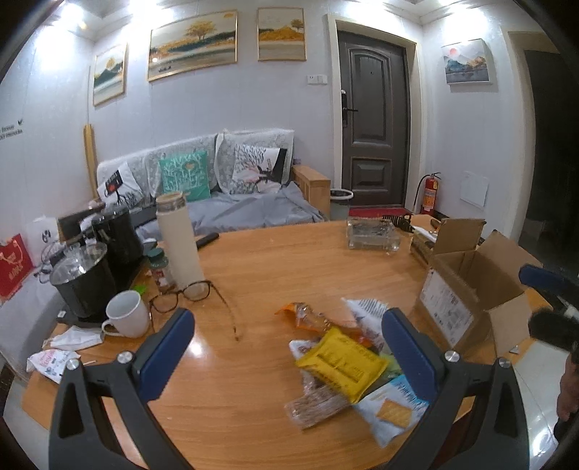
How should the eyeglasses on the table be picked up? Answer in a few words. Gently by the frame, without touching the lenses
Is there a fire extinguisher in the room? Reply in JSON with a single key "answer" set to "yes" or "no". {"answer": "yes"}
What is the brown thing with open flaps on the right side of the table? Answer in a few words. A cardboard box
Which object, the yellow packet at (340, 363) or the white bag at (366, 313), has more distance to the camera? the white bag
